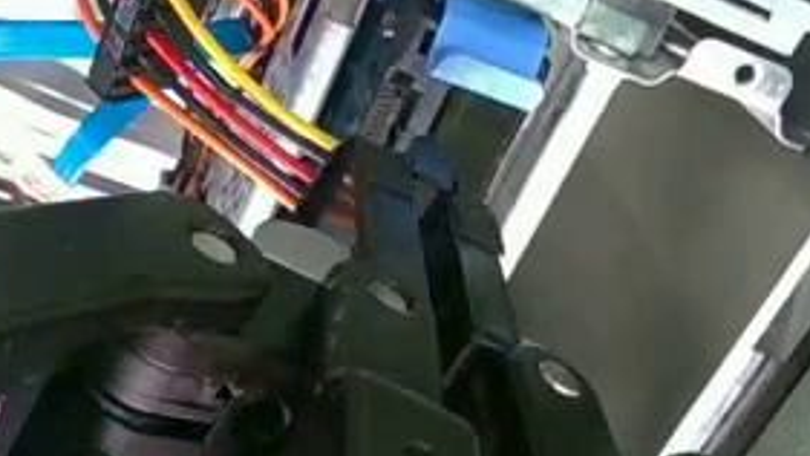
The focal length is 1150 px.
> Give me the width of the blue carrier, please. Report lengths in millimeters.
16 mm
